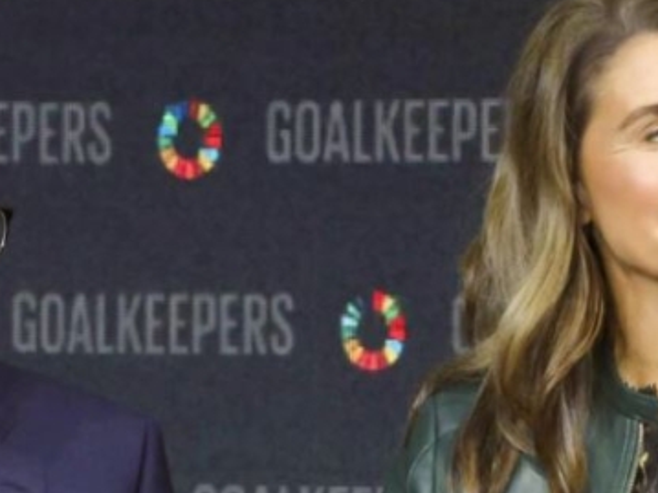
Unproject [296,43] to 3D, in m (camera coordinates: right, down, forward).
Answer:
(-0.05, -0.32, 8.20)

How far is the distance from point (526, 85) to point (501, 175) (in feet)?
0.38

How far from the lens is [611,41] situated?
18.7 feet

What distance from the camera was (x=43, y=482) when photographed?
19.4 feet

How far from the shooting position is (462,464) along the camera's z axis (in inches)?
227

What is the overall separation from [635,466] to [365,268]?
8.26 feet

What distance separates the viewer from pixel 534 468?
5744 mm

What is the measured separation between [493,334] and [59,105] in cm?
251

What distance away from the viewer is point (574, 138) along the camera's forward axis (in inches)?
227

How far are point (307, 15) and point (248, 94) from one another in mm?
156

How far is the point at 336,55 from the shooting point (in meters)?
8.18

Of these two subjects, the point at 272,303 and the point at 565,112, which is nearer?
the point at 565,112

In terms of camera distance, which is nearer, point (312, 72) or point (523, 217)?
point (523, 217)

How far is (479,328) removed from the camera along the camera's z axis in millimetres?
6048

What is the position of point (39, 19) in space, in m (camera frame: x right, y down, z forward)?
(-0.46, -0.36, 8.37)

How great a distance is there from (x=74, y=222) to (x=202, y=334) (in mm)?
275

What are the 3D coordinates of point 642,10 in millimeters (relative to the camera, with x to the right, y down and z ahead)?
(340, -256, 5694)

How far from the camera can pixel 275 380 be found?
327 inches

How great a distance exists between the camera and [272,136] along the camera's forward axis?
26.9 ft

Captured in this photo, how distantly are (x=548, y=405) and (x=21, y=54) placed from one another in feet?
9.05

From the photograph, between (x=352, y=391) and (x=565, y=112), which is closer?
(x=565, y=112)
